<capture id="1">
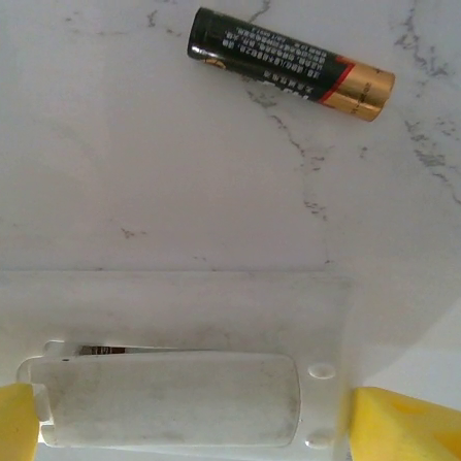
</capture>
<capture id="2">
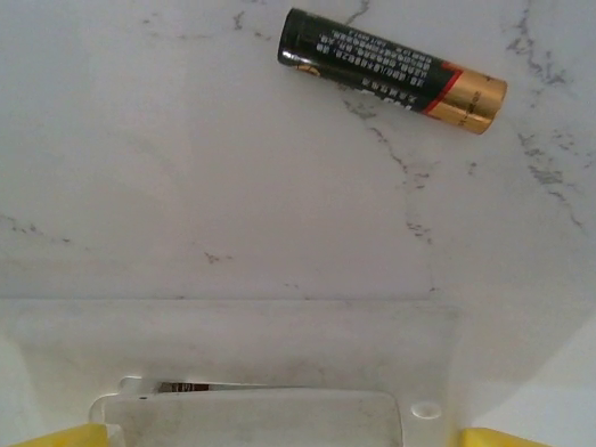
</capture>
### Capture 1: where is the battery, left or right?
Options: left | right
right

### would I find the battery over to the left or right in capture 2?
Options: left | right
right

